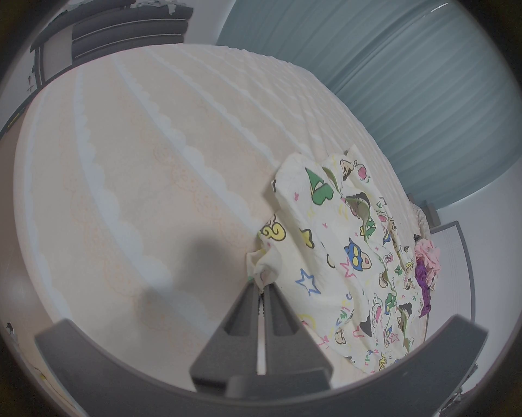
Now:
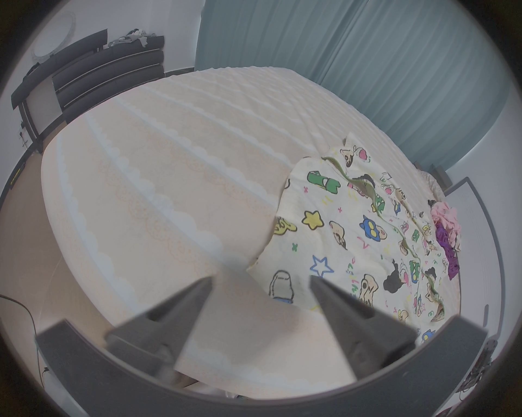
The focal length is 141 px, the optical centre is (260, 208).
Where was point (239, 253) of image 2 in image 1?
[162, 263]
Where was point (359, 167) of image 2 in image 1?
[355, 185]
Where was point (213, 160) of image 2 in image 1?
[174, 133]
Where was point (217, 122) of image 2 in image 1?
[201, 94]
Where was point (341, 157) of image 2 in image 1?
[338, 169]
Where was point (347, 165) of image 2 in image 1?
[343, 178]
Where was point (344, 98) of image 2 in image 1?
[355, 114]
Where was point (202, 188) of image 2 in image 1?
[145, 165]
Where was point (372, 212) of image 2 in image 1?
[360, 236]
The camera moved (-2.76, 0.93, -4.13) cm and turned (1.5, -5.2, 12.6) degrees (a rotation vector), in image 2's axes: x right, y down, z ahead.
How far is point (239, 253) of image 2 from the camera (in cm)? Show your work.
In image 1: (162, 263)
Lens distortion: too large to triangulate
Depth ≈ 11.9 cm
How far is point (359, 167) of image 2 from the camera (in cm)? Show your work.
In image 1: (355, 185)
Lens distortion: too large to triangulate
Depth ≈ 26.0 cm
